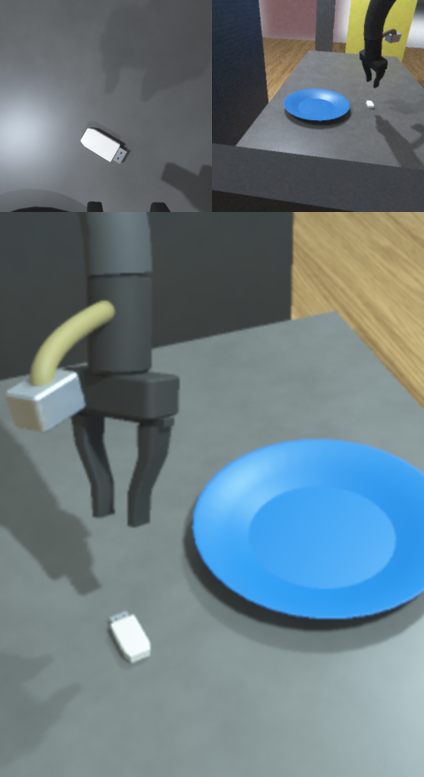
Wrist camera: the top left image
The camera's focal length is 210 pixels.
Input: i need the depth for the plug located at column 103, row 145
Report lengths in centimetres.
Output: 20.9 cm
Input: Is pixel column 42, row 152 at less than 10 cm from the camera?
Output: no
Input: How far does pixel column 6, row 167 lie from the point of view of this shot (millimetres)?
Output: 221 mm
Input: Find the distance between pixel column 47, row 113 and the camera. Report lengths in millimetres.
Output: 224 mm
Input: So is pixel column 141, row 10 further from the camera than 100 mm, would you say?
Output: yes
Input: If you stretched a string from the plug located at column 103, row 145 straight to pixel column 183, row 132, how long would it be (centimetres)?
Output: 7.9 cm
